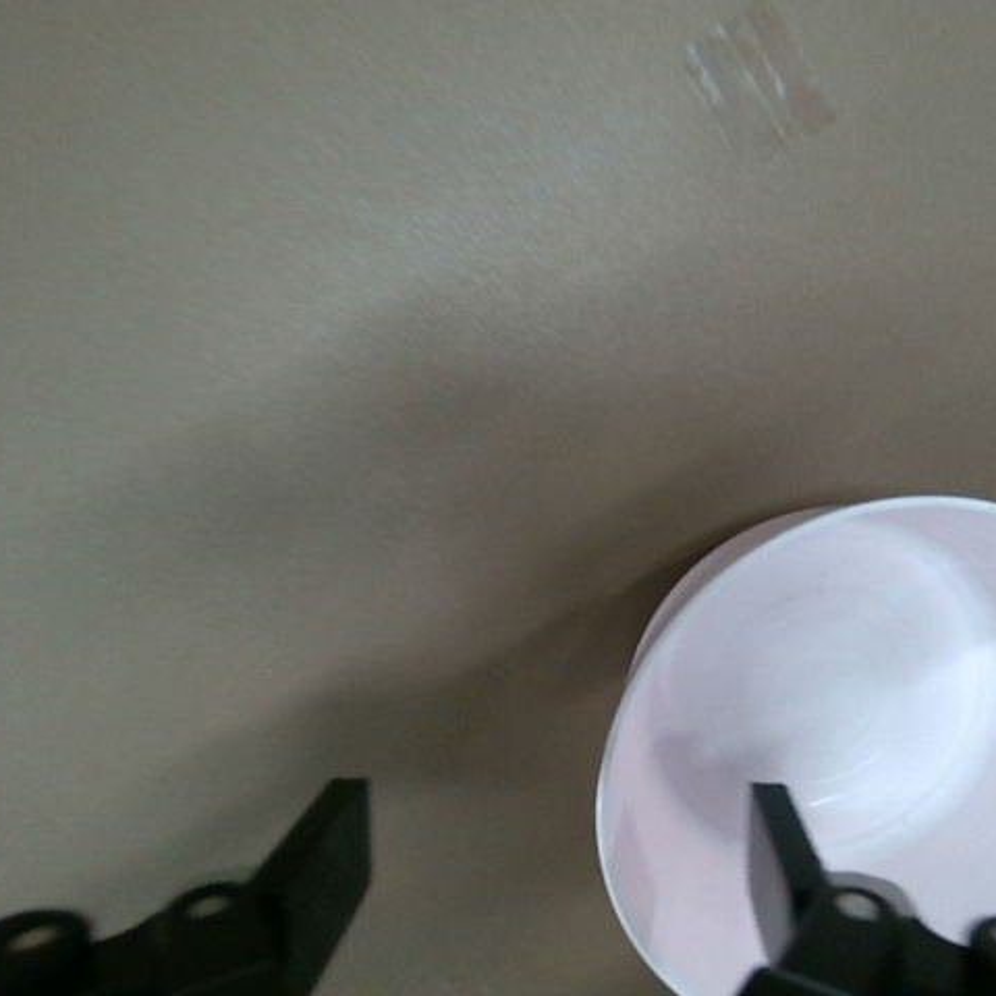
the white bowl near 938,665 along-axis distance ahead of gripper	1.4 in.
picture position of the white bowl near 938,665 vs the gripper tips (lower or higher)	Higher.
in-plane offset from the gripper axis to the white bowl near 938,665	Right: 3.6 in / up: 0.8 in.
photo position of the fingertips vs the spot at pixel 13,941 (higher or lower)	Higher.
